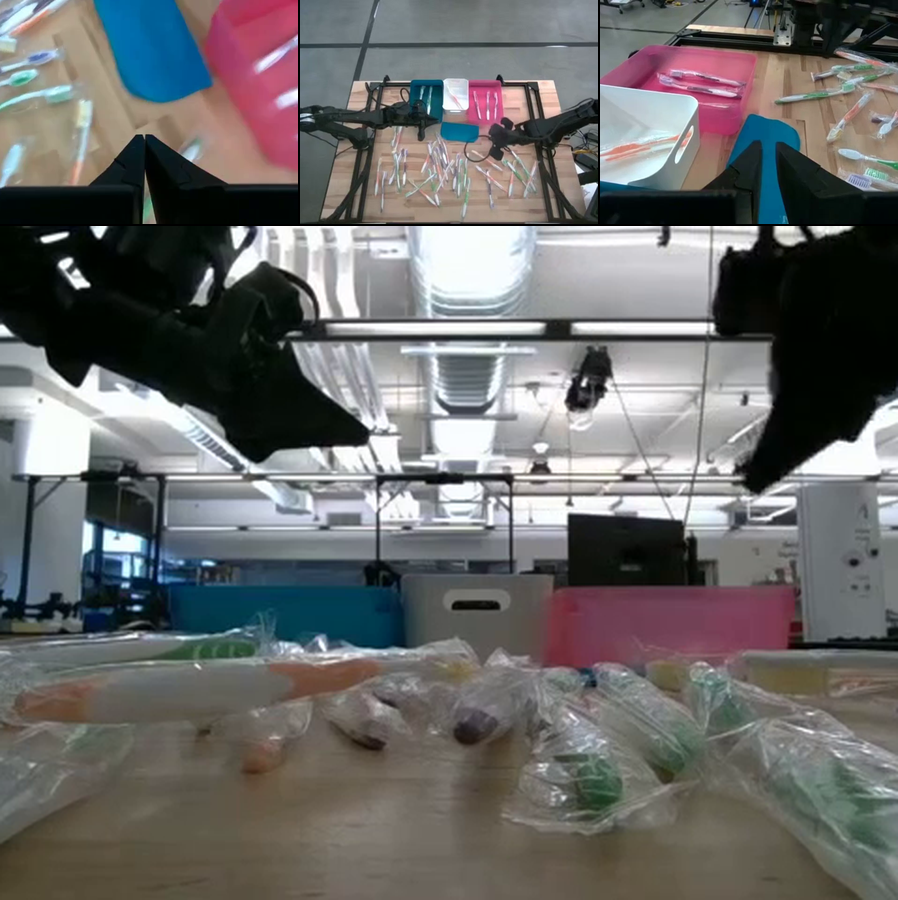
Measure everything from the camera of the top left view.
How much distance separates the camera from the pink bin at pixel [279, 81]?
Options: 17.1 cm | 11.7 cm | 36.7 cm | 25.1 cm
25.1 cm
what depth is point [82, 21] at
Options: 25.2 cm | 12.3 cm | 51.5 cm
25.2 cm
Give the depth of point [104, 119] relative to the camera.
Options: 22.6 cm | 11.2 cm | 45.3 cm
22.6 cm
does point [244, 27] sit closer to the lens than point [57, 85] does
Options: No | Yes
No
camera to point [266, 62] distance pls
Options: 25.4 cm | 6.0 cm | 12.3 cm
25.4 cm
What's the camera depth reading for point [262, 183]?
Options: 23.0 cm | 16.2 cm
23.0 cm
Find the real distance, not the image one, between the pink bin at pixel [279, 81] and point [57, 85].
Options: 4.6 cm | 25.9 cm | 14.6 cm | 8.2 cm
25.9 cm
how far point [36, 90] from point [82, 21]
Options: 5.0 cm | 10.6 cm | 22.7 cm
10.6 cm
